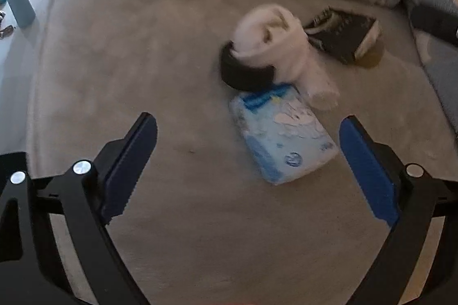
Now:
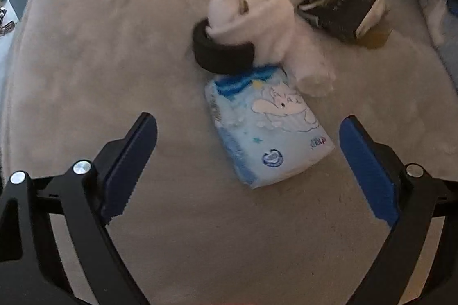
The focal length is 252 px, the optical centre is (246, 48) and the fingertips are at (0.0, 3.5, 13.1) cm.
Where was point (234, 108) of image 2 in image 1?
[258, 120]
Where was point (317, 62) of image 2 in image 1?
[324, 81]
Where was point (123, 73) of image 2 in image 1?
[156, 88]
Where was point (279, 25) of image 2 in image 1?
[296, 52]
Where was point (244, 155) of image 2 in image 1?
[270, 157]
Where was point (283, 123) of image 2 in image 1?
[299, 132]
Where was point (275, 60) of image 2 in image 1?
[289, 79]
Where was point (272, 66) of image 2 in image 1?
[286, 84]
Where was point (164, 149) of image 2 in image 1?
[196, 155]
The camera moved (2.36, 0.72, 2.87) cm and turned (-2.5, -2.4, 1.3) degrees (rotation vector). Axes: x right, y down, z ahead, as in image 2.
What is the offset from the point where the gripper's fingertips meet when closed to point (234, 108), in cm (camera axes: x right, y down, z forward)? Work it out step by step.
Same point in image 1: (258, 120)
Lens distortion: small
Corrected for the turn = (258, 120) rotated by (2.5, 2.4, -1.3) degrees = (270, 108)
Shift in x = 270 − 234 = 36 px
Pixels from centre = 270 − 246 = 24 px
Depth = (focal length × move right − pixels from centre × move ahead) ÷ shift = (252 × 2.36 − 24 × 2.87) ÷ 36 = (594.72 − 68.88) ÷ 36 = 525.84 ÷ 36 = 14.6 cm
Right of the camera = (x − centre x) × depth ÷ focal length = (234 − 246) × 14.6 ÷ 252 = -0.7 cm
Down from the camera = (y − centre y) × depth ÷ focal length = (108 − 48) × 14.6 ÷ 252 = 3.5 cm
From the fingertips = (right, down, depth) − fingertips = (-0.7, 3.5, 14.6) − (0.0, 3.5, 13.1) = (-0.7, 0.0, 1.5) cm
Between the fingers? maybe
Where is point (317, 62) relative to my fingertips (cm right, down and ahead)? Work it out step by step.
Same point in image 1: (324, 81)
Lens distortion: too large to triangulate
Depth ≈ 16.3 cm
Right of the camera = (x − centre x) × depth ÷ focal length = (317 − 246) × 16.3 ÷ 252 = 4.6 cm
Down from the camera = (y − centre y) × depth ÷ focal length = (62 − 48) × 16.3 ÷ 252 = 0.9 cm
From the fingertips = (right, down, depth) − fingertips = (4.6, 0.9, 16.3) − (0.0, 3.5, 13.1) = (4.6, -2.6, 3.2) cm
Between the fingers? no
